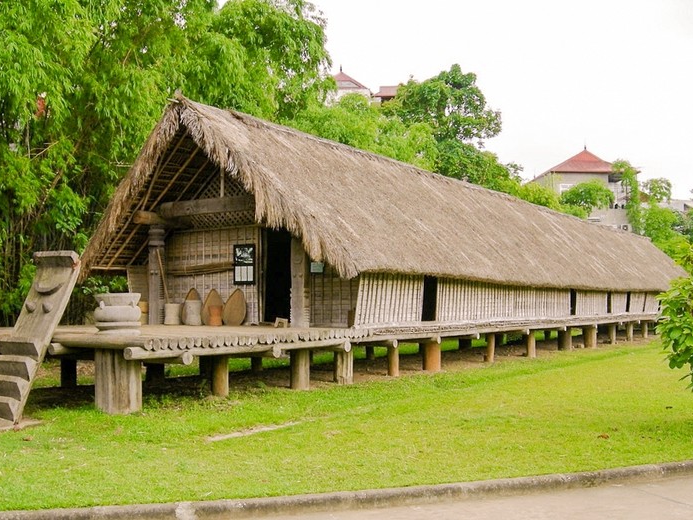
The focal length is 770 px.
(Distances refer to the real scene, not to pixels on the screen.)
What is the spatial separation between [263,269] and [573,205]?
39519 mm

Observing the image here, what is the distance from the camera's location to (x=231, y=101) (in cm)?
1807

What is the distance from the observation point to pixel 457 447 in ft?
23.6

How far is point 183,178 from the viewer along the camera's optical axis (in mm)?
13582

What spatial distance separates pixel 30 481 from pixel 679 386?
990 centimetres

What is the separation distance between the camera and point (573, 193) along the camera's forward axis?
4965cm

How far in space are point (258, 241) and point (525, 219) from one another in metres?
10.5

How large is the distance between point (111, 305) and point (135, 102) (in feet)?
18.3

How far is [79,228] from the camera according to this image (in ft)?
51.4

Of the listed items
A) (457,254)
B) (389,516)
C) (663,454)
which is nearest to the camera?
(389,516)

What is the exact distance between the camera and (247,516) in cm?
521

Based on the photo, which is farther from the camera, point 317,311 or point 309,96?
point 309,96

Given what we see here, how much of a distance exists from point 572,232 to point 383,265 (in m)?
13.6

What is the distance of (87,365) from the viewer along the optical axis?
15.7m

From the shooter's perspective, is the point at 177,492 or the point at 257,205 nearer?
the point at 177,492

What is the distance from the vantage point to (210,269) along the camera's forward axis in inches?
540

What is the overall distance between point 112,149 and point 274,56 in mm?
7404

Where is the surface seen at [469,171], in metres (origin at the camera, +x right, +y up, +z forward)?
(5.83, 4.20, 36.37)

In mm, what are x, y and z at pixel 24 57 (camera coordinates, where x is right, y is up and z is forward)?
(-4846, 3047, 11476)

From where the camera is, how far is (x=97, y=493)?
5420 mm

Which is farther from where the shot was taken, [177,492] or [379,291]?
[379,291]

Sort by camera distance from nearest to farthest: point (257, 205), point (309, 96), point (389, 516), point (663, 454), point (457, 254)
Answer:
point (389, 516) → point (663, 454) → point (257, 205) → point (457, 254) → point (309, 96)

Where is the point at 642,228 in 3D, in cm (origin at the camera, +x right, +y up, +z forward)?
(1890, 201, 4909)
